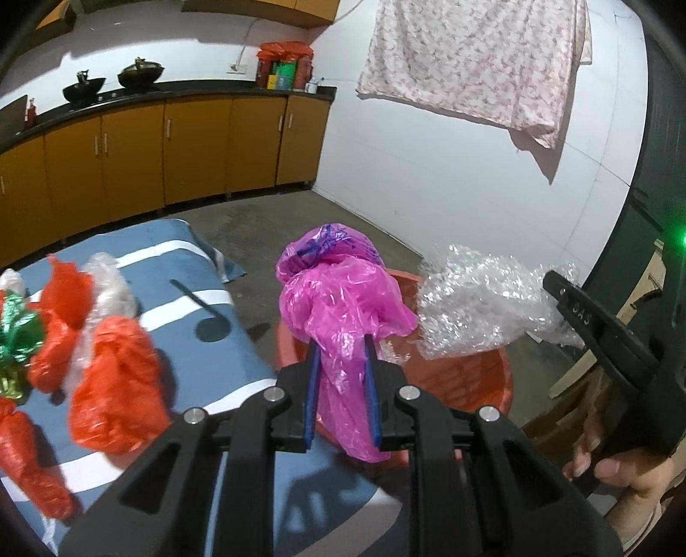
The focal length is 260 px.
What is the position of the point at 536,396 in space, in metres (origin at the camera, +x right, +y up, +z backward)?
(0.806, -0.480, -0.793)

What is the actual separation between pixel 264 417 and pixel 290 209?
1.718 metres

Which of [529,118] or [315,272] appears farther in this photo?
[529,118]

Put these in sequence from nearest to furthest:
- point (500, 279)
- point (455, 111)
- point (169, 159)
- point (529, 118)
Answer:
point (500, 279)
point (529, 118)
point (455, 111)
point (169, 159)

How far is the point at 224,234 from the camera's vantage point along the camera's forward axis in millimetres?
1298

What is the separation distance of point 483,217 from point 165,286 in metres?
1.316

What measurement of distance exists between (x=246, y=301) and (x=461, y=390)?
2.774 ft

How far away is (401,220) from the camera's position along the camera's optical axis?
5.050 ft

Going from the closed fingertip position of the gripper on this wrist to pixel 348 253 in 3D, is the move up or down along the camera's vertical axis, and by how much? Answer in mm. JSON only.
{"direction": "up", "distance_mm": 51}

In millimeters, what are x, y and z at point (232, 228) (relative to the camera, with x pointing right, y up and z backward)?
(-610, 291, -1363)

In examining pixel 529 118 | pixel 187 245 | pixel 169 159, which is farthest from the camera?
pixel 169 159

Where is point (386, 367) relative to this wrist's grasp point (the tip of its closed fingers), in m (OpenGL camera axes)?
(0.016, 0.003, 0.040)

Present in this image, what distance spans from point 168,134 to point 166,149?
3.55 inches

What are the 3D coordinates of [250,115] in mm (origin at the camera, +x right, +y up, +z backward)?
(-559, 1003, -1308)

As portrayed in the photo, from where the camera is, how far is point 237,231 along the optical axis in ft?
4.407

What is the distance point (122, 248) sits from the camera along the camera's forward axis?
0.290 m

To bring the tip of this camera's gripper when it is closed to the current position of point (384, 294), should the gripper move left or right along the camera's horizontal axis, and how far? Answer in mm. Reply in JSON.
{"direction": "right", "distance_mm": 22}

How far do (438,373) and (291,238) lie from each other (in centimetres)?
117.1

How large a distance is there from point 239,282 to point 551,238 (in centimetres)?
140.1

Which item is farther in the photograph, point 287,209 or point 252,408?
point 287,209

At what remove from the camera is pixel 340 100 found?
1.545m

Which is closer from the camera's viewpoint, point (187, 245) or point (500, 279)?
point (500, 279)

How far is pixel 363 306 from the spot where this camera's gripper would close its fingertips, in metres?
0.024

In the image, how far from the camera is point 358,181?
1.680 meters

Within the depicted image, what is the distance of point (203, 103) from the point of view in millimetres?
1071

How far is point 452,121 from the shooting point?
1083 mm

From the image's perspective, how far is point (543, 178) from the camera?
85.8 centimetres
